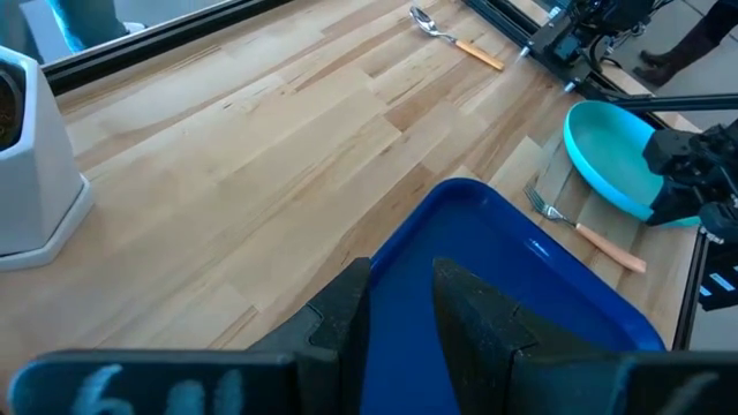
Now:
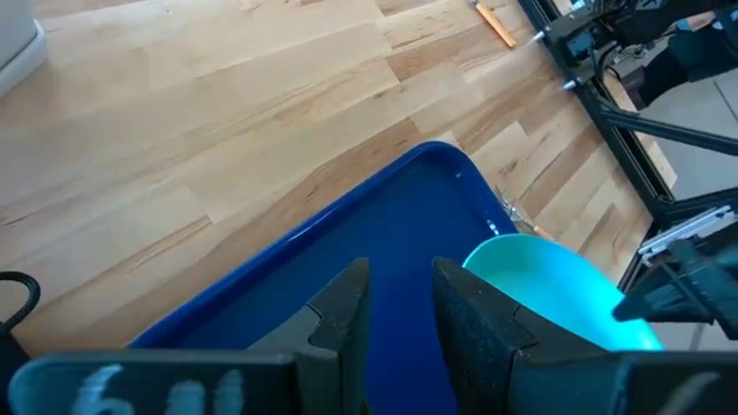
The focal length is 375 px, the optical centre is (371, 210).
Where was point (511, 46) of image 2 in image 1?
[500, 69]
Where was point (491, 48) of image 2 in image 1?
[482, 77]
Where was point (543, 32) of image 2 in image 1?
[527, 47]
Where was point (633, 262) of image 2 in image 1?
[698, 243]
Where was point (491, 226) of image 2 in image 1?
[534, 243]
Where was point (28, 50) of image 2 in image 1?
[78, 200]
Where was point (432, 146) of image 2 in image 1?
[449, 184]
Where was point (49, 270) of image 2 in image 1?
hidden
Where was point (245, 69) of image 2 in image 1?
[259, 163]
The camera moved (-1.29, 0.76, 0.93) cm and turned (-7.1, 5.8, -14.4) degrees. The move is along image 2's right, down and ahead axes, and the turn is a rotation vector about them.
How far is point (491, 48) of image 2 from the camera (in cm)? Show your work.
Match in image 1: (482, 77)
Lens distortion: small
Corrected for the turn = (482, 77) rotated by (7.1, -5.8, 14.4) degrees = (482, 56)
Disparity in x = 482 - 491 = -9 px, too small to triangulate
Depth by eye ≈ 61.8 cm
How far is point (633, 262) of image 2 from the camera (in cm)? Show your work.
Match in image 1: (698, 243)
Lens distortion: small
Corrected for the turn = (698, 243) rotated by (7.1, -5.8, 14.4) degrees = (622, 265)
Disparity in x = 622 - 633 = -11 px
Pixels from centre = 622 - 371 = 251 px
Depth = (focal length * move right - pixels from centre * move ahead) / disparity = (375 * (-1.29) - 251 * 0.93) / (-11) = (-483.75 - 233.43) / (-11) = -717.18 / (-11) = 65.2 cm
